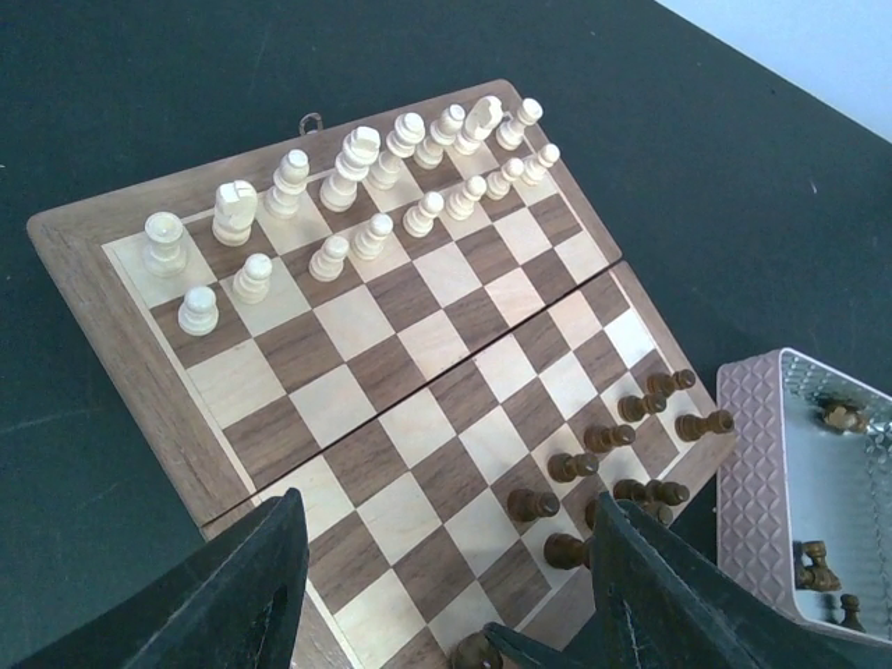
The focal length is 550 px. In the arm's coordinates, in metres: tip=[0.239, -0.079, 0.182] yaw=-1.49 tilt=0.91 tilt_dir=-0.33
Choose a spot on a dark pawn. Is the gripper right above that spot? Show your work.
Dark pawn: pixel (527, 505)
Spot straight below the gripper: (272, 536)
Gap right in the picture ≈ 0.109 m
Gap up in the picture ≈ 0.015 m
Picture right, in the arm's axes = (cos(yaw), sin(yaw)) = (cos(-1.49), sin(-1.49)) = (0.081, -0.997)
Picture up, in the arm's axes = (-sin(yaw), cos(yaw)) = (0.997, 0.081)
Move = gap right · picture right + gap up · picture up = 0.109 · (0.081, -0.997) + 0.015 · (0.997, 0.081) = (0.024, -0.107) m
Target = tip + move = (0.239, -0.079) + (0.024, -0.107) = (0.263, -0.186) m
Distance to move = √(0.024² + (-0.107)²) = 0.110 m
Lined up (within 0.02 m)? 0.110 ≥ 0.02, so no
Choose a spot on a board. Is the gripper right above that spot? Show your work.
Board: pixel (420, 556)
Spot straight below the gripper: (272, 536)
Gap right in the picture ≈ 0.061 m
Gap up in the picture ≈ -0.008 m
Picture right, in the arm's axes = (cos(yaw), sin(yaw)) = (cos(-1.49), sin(-1.49)) = (0.081, -0.997)
Picture up, in the arm's axes = (-sin(yaw), cos(yaw)) = (0.997, 0.081)
Move = gap right · picture right + gap up · picture up = 0.061 · (0.081, -0.997) + (-0.008) · (0.997, 0.081) = (-0.003, -0.061) m
Target = tip + move = (0.239, -0.079) + (-0.003, -0.061) = (0.236, -0.140) m
Distance to move = √((-0.003)² + (-0.061)²) = 0.061 m
Lined up (within 0.02 m)? 0.061 ≥ 0.02, so no
